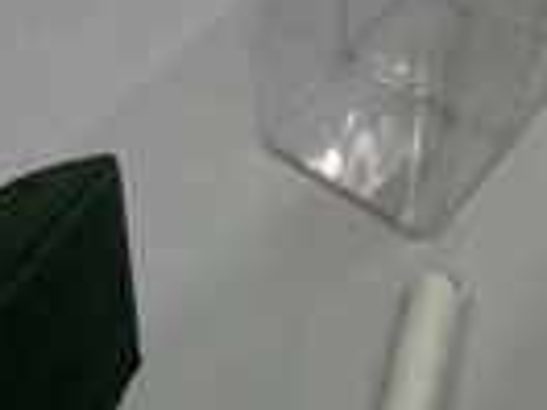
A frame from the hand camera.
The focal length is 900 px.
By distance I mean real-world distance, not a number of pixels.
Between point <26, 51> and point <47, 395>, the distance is 21.9cm.
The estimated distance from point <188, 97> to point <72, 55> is 4.1cm.
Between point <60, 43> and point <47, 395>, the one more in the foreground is point <47, 395>.
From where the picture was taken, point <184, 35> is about 28.7cm away.
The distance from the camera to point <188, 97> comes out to 27.2cm.
